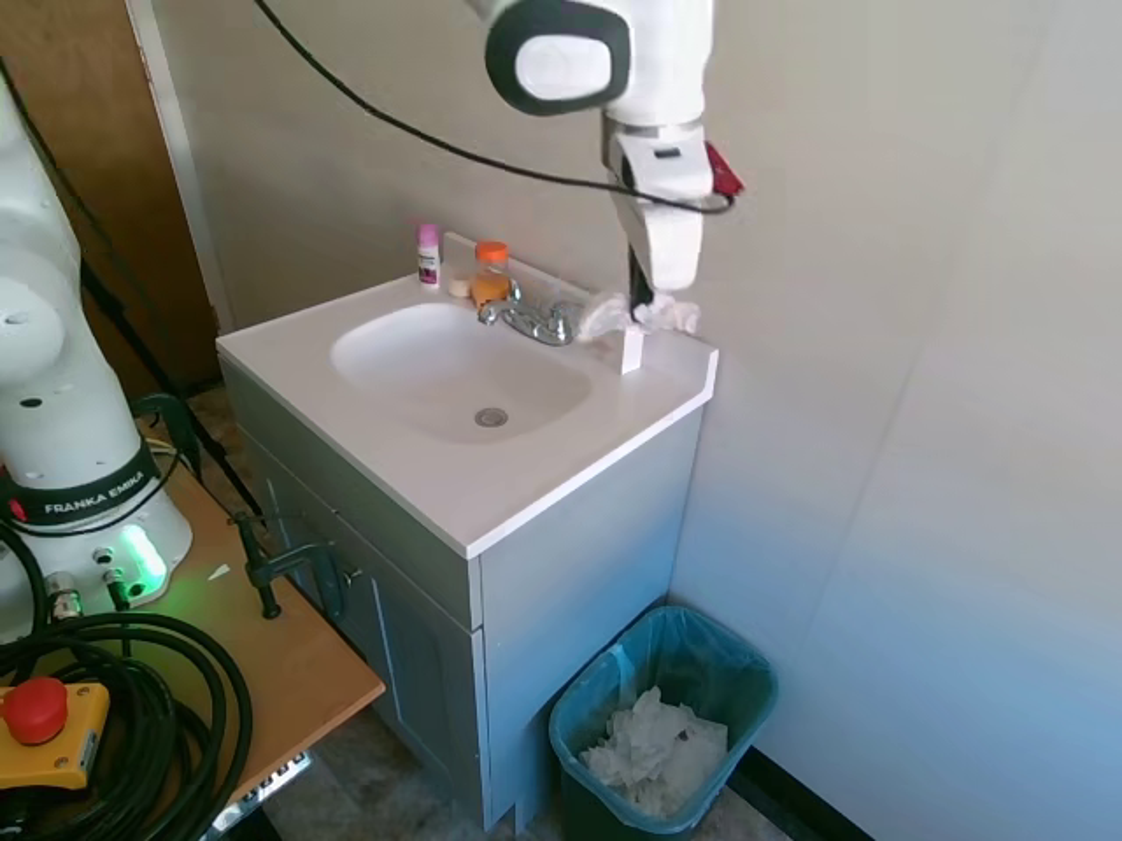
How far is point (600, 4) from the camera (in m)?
0.49
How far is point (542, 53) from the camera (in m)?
0.50
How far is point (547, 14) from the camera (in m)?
0.48
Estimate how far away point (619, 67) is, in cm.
50.6
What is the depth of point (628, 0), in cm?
48.9
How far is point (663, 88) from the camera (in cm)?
53.0
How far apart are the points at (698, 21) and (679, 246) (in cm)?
16.1
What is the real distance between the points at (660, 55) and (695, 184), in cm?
9.7
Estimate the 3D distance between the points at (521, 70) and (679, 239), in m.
0.18
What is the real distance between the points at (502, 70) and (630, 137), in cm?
11.5
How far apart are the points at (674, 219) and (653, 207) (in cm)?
2.0
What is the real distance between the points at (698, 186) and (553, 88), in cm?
13.4
